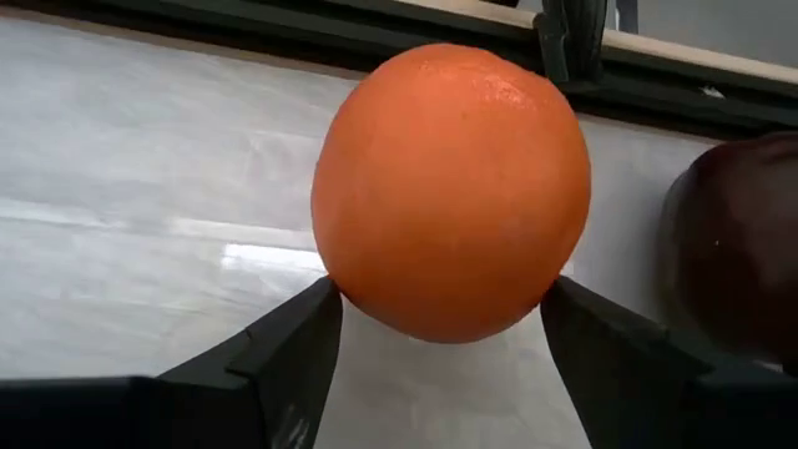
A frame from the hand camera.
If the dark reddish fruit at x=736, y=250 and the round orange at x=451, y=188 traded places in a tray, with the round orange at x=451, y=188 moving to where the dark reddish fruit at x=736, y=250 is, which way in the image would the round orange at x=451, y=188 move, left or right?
right
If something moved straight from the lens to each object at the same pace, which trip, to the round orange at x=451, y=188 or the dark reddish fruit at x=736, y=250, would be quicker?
the round orange
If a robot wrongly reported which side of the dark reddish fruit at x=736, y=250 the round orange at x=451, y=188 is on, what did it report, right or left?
right
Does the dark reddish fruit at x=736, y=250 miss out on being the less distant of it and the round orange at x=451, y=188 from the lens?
yes
